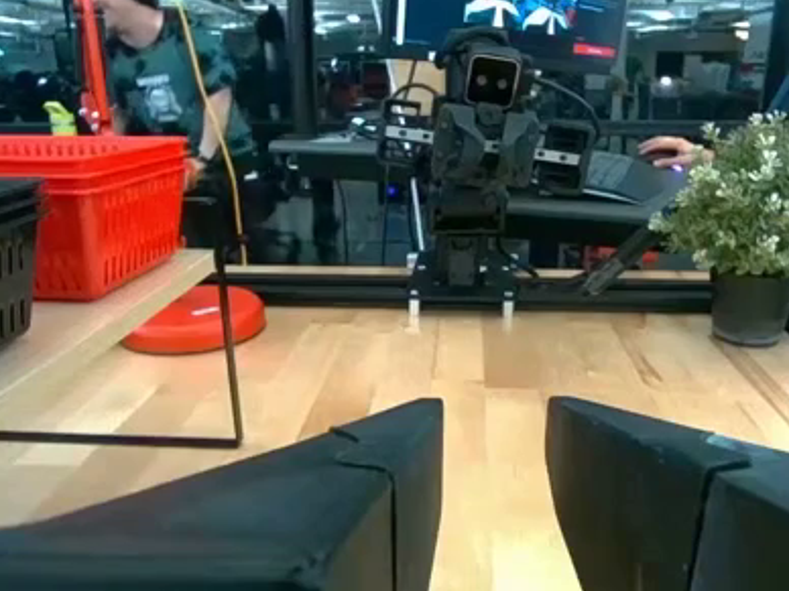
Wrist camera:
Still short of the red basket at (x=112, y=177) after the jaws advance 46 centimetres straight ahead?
No.
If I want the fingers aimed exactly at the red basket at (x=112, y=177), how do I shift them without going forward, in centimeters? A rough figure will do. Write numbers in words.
Seventeen centimetres left, one centimetre up.
